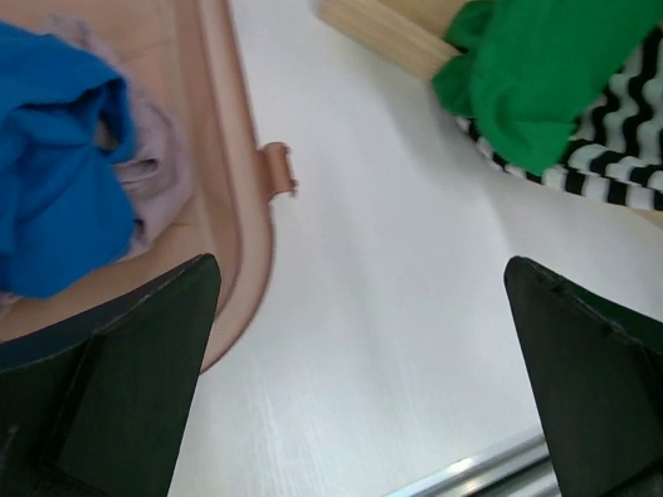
1. depth from camera for the blue cloth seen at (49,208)
It's about 290 mm away.
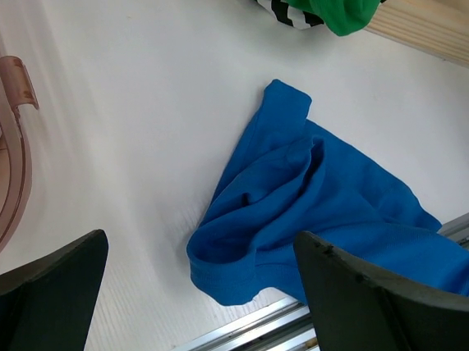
2. depth from camera for the blue cloth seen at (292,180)
It's about 309 mm away.
